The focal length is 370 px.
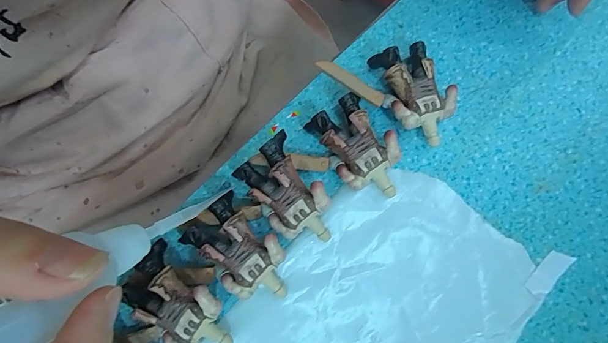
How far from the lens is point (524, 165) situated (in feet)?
0.71

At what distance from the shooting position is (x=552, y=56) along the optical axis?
0.23m

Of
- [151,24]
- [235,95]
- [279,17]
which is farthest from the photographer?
[279,17]

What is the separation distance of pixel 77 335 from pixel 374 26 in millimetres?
224

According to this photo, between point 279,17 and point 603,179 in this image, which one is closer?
point 603,179

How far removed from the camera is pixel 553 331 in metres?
0.19

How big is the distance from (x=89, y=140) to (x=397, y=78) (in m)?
0.25

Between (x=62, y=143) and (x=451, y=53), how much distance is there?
30.2 cm

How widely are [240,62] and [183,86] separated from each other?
62 millimetres

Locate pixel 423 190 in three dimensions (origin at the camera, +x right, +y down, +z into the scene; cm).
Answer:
(6.8, 1.1, 21.1)

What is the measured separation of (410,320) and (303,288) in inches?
2.32

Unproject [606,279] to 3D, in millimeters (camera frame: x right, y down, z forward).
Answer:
(162, 58, 198)

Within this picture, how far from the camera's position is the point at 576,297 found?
0.645 ft

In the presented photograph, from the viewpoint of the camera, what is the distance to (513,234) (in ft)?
0.68

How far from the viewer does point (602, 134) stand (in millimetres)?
220

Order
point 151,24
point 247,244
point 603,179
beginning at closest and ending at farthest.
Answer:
point 247,244, point 603,179, point 151,24

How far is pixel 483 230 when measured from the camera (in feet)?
0.67

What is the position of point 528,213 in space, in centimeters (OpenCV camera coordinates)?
(12.6, 2.4, 20.9)

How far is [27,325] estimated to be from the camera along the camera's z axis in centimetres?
9.7

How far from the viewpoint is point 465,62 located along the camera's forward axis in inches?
9.21

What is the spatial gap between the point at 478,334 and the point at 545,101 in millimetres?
143

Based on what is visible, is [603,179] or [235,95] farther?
[235,95]

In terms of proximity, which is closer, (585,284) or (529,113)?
(585,284)
